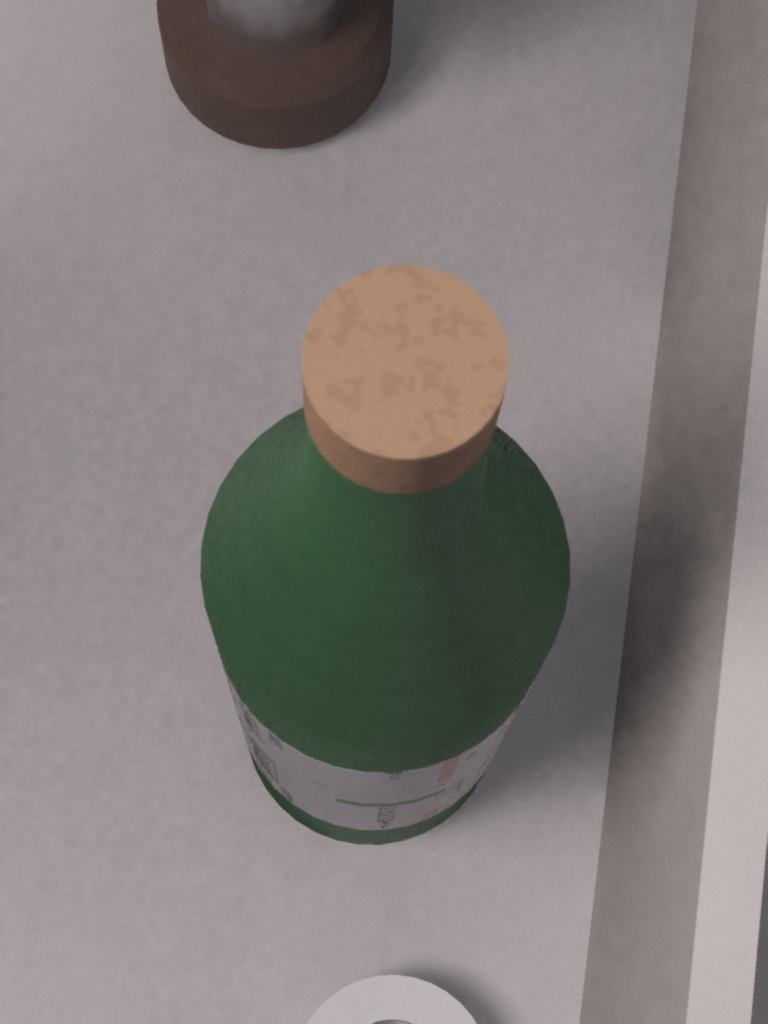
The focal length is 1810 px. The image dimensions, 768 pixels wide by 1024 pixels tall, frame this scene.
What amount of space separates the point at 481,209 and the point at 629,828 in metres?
0.220

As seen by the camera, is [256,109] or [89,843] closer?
[89,843]

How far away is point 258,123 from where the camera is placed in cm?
58.2

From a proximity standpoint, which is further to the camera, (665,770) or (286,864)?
(286,864)

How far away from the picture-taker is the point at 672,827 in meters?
0.415

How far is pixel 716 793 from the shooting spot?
1.233 feet

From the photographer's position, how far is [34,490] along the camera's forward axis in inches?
22.35

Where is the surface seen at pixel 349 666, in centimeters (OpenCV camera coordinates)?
(-0.6, 2.9, 34.1)

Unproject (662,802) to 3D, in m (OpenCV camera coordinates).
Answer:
(0.067, 0.070, 0.435)

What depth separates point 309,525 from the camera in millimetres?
321

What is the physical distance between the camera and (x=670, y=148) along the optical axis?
606 mm

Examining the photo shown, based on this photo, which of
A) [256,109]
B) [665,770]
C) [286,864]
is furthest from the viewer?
[256,109]

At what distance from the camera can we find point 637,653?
1.711 ft

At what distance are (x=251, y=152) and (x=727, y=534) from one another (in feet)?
0.871

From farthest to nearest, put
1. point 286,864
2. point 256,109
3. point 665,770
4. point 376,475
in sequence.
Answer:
point 256,109 → point 286,864 → point 665,770 → point 376,475

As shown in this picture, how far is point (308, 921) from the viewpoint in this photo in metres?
0.533

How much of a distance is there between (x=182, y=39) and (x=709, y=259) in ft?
0.623

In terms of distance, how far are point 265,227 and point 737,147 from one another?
0.178 metres

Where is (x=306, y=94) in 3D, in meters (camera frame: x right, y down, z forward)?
(-0.024, -0.132, 0.572)

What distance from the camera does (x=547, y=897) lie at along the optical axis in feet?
1.759

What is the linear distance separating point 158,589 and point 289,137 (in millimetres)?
155

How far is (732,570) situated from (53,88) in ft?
1.067
